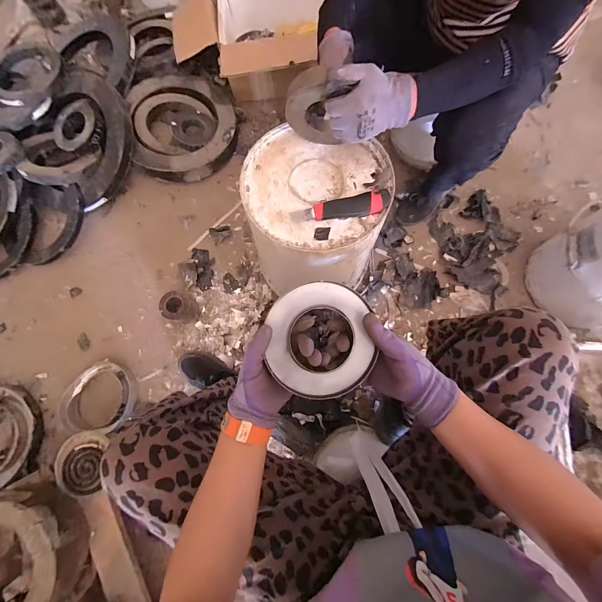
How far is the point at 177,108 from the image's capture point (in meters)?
0.988

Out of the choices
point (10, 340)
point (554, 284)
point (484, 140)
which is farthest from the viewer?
point (10, 340)

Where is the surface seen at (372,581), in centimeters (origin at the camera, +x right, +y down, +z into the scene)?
(7.4, 29.4, 29.3)

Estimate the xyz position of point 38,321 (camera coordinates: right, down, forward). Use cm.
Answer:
(-82.4, 6.5, 88.1)

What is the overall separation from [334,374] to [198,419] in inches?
9.81

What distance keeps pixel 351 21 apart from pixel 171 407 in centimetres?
74.4

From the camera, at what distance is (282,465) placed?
0.467m

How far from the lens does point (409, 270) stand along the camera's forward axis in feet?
2.910

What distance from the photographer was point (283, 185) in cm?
53.0

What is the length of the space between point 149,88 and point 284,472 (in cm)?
122.8

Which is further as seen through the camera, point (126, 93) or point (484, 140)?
point (126, 93)

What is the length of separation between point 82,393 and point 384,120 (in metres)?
1.025

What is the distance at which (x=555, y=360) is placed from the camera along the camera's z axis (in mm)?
349

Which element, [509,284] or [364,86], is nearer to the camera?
[364,86]

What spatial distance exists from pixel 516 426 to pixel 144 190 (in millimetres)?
1136

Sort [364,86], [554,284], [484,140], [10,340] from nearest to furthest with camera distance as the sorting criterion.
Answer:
1. [364,86]
2. [484,140]
3. [554,284]
4. [10,340]

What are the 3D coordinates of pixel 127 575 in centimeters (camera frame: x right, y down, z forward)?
(-40.1, 63.4, 64.7)

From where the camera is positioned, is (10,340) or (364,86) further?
(10,340)

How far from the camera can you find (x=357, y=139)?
0.467m

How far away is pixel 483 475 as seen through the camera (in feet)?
1.034

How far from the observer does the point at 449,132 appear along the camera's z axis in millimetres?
545

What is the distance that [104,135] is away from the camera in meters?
0.883

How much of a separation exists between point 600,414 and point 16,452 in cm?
158.2
